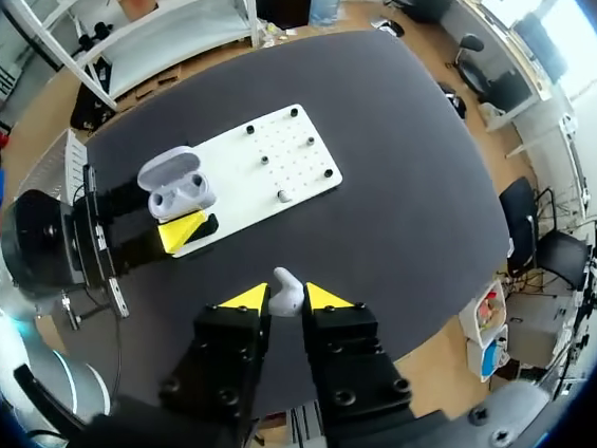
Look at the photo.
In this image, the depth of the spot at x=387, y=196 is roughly 35.3 centimeters.
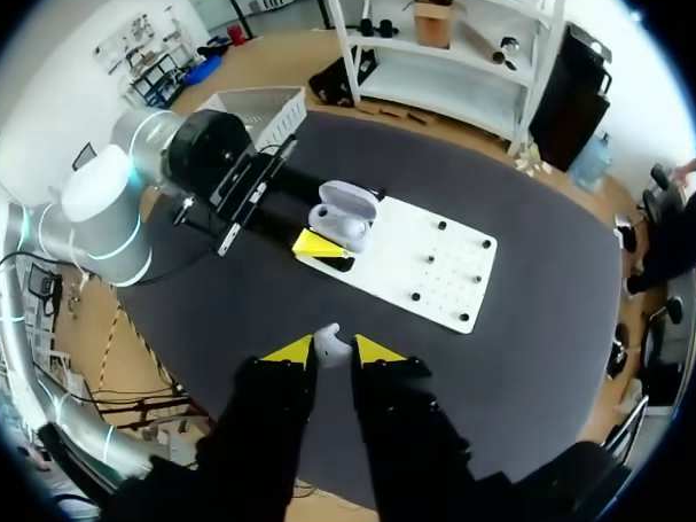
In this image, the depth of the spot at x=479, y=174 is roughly 38.7 centimeters.
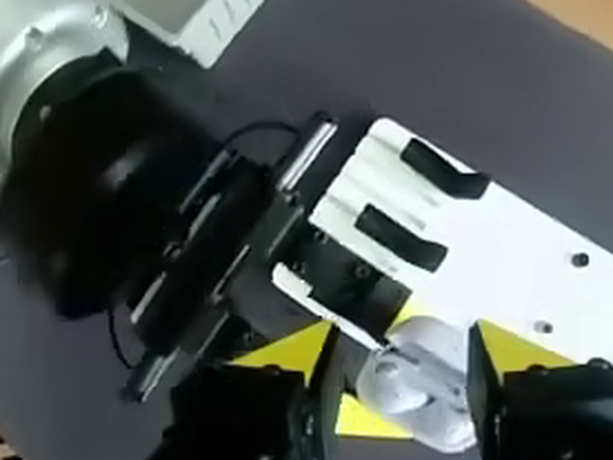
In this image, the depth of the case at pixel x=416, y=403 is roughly 15.3 centimeters.
